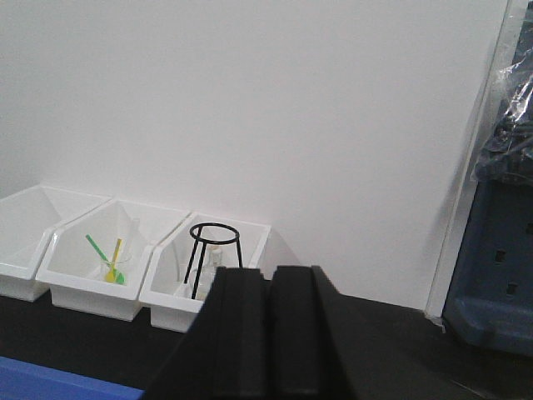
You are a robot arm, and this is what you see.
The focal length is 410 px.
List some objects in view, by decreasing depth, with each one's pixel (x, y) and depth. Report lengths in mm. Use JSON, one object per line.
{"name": "white plastic bin", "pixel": [29, 218], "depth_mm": 780}
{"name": "black metal ring stand", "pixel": [195, 232], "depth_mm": 722}
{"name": "yellow plastic utensil", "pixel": [111, 277], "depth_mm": 690}
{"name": "white plastic bin", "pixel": [74, 272], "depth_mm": 670}
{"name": "clear plastic bottle", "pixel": [215, 260], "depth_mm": 669}
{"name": "white plastic bin", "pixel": [166, 270], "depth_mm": 648}
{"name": "clear plastic bag", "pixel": [506, 157], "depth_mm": 600}

